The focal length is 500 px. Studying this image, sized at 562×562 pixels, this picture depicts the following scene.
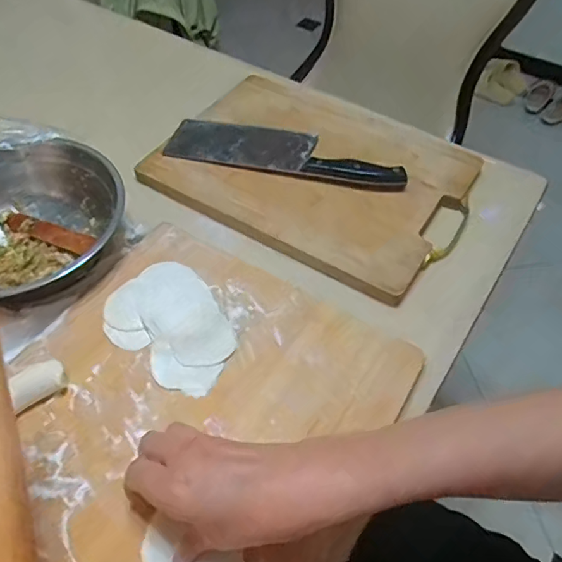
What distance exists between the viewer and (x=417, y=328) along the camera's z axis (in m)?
0.512

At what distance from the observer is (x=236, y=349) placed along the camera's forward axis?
1.507 feet

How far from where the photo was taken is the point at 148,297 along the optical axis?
0.479 metres

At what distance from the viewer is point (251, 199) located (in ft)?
1.873

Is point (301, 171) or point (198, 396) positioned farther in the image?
point (301, 171)

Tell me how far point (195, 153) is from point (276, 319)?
0.844ft

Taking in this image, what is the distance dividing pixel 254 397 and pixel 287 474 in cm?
13.3

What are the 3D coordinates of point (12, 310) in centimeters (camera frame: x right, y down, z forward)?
(-25.4, 2.8, 47.5)

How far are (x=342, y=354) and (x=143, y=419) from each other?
0.587 feet

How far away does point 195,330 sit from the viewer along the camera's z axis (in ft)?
1.498

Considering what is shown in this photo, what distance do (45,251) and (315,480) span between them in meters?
0.360

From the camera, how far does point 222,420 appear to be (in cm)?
41.8

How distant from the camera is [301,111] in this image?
0.681 meters

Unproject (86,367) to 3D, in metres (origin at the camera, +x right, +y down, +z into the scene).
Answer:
(-0.171, 0.076, 0.445)

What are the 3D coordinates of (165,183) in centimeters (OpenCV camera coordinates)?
(-13.6, -11.5, 59.0)

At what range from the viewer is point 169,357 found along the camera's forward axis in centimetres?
44.5

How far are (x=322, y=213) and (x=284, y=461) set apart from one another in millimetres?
311

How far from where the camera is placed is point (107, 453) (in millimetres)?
401

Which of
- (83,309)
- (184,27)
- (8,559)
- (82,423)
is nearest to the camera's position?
(8,559)

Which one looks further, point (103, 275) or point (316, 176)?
point (316, 176)

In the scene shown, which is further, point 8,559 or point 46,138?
point 46,138

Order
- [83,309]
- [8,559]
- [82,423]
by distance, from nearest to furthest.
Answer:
[8,559] → [82,423] → [83,309]

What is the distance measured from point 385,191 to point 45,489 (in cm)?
44.5
